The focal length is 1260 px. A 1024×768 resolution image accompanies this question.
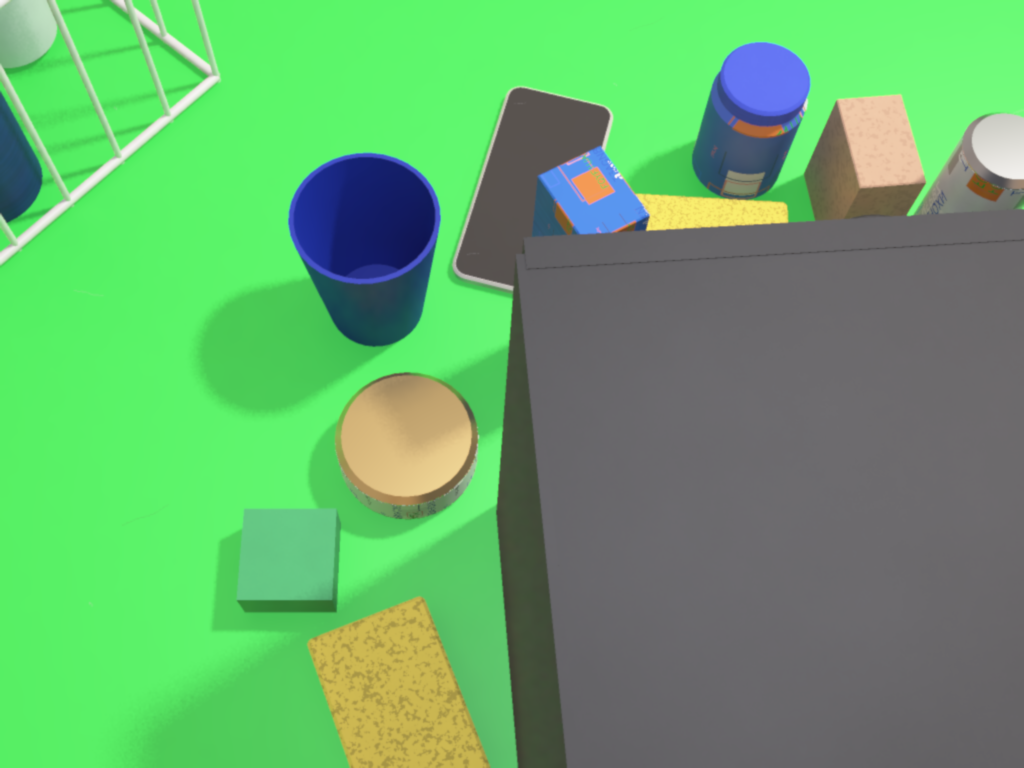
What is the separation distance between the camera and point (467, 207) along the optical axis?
2.795 feet

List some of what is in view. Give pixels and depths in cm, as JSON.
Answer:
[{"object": "box", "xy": [865, 161], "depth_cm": 77.5}, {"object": "phone", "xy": [512, 173], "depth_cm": 85.4}]

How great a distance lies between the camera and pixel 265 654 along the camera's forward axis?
727 mm

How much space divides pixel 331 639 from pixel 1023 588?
39.4 centimetres

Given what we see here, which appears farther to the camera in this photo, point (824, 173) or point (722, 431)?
point (824, 173)

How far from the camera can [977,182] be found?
0.726 m

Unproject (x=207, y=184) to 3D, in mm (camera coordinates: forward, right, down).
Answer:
(852, -206, -135)

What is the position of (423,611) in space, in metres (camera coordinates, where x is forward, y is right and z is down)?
(0.711, -0.050, 0.128)

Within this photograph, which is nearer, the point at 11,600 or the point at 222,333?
the point at 11,600

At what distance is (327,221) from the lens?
30.25 inches

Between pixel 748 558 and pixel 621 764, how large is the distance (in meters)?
0.082

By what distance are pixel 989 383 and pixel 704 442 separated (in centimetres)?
10.9

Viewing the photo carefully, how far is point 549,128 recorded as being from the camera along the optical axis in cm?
87.0

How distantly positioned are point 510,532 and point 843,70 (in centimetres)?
47.5

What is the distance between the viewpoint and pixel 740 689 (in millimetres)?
414

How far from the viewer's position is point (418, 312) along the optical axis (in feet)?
2.599

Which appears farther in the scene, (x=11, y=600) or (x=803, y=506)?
(x=11, y=600)

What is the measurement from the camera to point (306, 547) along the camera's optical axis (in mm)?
723
